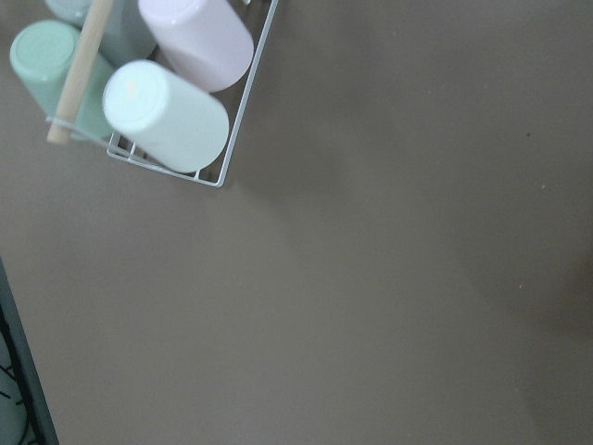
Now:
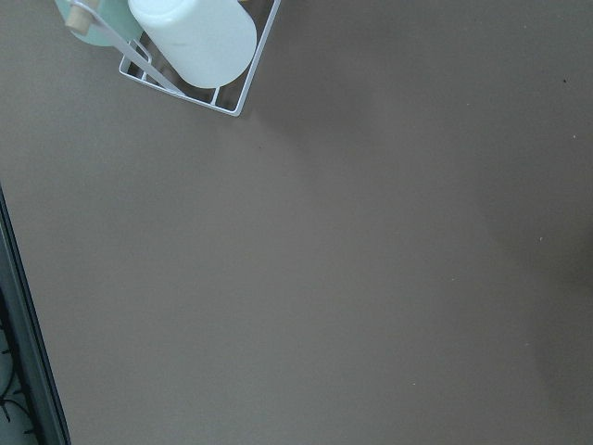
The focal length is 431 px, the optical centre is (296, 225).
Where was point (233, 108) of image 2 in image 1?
[215, 181]
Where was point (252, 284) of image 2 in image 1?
[243, 347]
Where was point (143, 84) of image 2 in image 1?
[130, 163]
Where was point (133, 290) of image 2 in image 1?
[131, 359]
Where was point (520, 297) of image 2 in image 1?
[503, 346]
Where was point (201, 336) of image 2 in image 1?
[197, 400]
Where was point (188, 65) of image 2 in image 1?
[165, 157]
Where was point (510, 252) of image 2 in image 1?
[490, 303]
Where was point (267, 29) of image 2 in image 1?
[243, 104]
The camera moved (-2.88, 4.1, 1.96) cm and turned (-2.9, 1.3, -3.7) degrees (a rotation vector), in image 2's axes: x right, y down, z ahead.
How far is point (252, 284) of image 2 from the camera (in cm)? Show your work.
In image 1: (243, 347)
Lens distortion: small
Without the rotation = (243, 347) rotated by (2.9, -1.3, 3.7) degrees = (227, 320)
Disparity in y = 320 − 284 = 36 px
Pixels from centre = 320 − 225 = 95 px
Depth = (focal length × move down − pixels from centre × move ahead) / disparity = (431 × 4.1 − 95 × 1.96) / 36 = (1767.1 − 186.2) / 36 = 1580.9 / 36 = 43.9 cm
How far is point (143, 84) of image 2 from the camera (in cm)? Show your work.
In image 1: (130, 163)
Lens distortion: small
Without the rotation = (130, 163) rotated by (2.9, -1.3, 3.7) degrees = (122, 129)
Disparity in y = 129 − 84 = 45 px
Pixels from centre = 129 − 225 = -96 px
Depth = (focal length × move down − pixels from centre × move ahead) / disparity = (431 × 4.1 − (-96) × 1.96) / 45 = (1767.1 − (-188.16)) / 45 = 1955.26 / 45 = 43.5 cm
